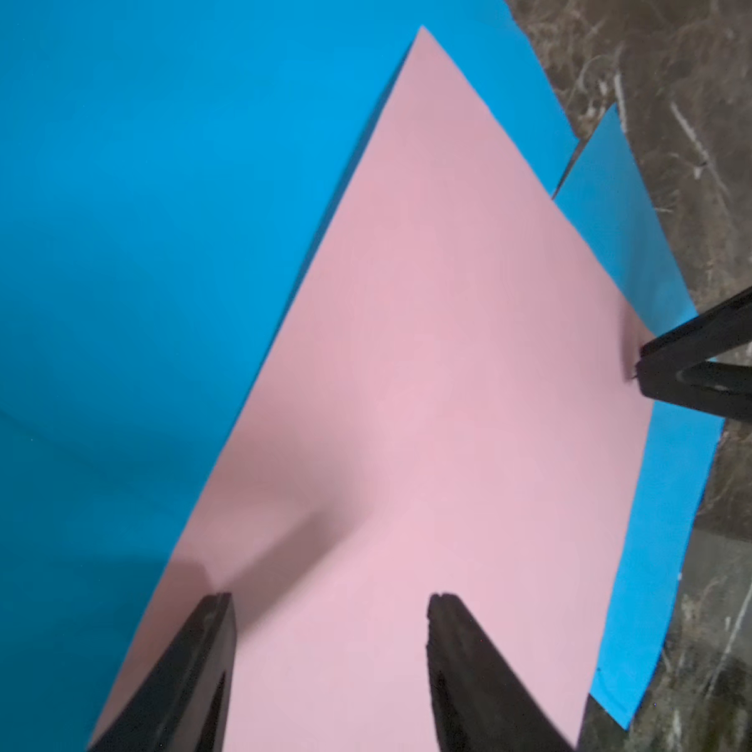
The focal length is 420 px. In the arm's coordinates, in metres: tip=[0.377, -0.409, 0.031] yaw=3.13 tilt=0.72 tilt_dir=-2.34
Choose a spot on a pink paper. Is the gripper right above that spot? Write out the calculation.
Pink paper: at (432, 455)
Where the gripper would land: (299, 587)
Gap right in the image: about 0.045 m
Gap up in the image: about 0.029 m
Image right, in the arm's axes = (cos(yaw), sin(yaw)) = (cos(3.13), sin(3.13)) = (-1.000, 0.012)
Image up, in the arm's axes = (-sin(yaw), cos(yaw)) = (-0.012, -1.000)
Move = gap right * image right + gap up * image up = 0.045 * (-1.000, 0.012) + 0.029 * (-0.012, -1.000) = (-0.045, -0.028) m
New position = tip + move = (0.377, -0.409) + (-0.045, -0.028) = (0.332, -0.437) m
Length of the move = sqrt((-0.045)^2 + (-0.028)^2) = 0.053 m
Lined up (within 0.02 m)? 0.053 >= 0.02, so no
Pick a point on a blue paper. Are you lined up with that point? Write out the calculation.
Blue paper: at (603, 199)
Where the gripper would land: (299, 587)
Gap right in the image: about 0.146 m
Gap up in the image: about 0.125 m
Image right, in the arm's axes = (cos(yaw), sin(yaw)) = (cos(3.13), sin(3.13)) = (-1.000, 0.012)
Image up, in the arm's axes = (-sin(yaw), cos(yaw)) = (-0.012, -1.000)
Move = gap right * image right + gap up * image up = 0.146 * (-1.000, 0.012) + 0.125 * (-0.012, -1.000) = (-0.147, -0.123) m
New position = tip + move = (0.377, -0.409) + (-0.147, -0.123) = (0.230, -0.532) m
Length of the move = sqrt((-0.147)^2 + (-0.123)^2) = 0.192 m
Lined up (within 0.02 m)? 0.192 >= 0.02, so no
